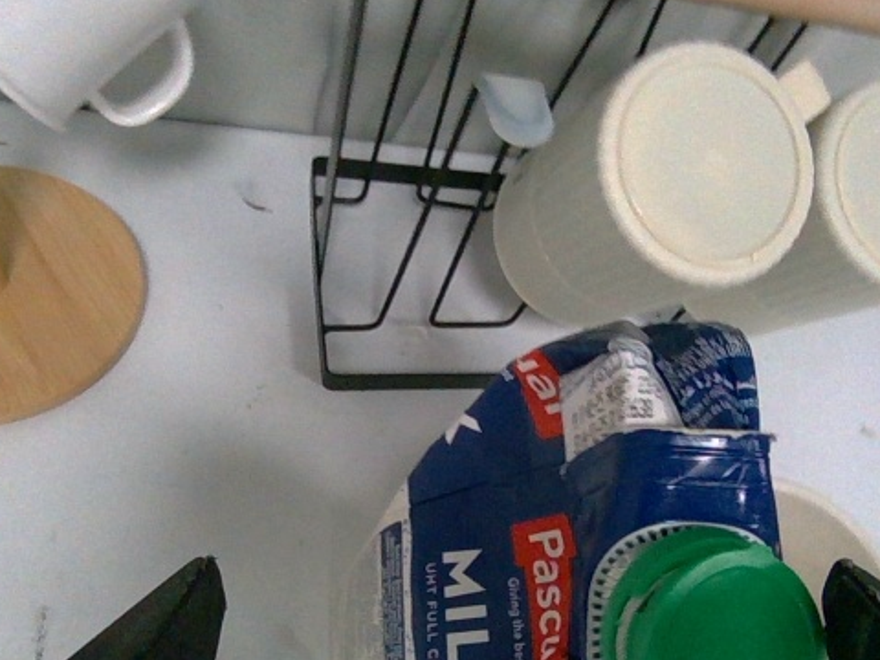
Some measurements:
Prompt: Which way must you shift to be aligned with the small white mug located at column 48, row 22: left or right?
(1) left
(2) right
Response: (1) left

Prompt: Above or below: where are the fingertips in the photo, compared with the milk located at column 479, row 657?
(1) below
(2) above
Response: (2) above

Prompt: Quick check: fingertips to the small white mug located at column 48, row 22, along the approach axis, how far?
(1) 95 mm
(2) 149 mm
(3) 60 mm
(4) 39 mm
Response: (2) 149 mm

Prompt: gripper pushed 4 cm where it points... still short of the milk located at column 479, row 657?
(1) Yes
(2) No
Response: (2) No

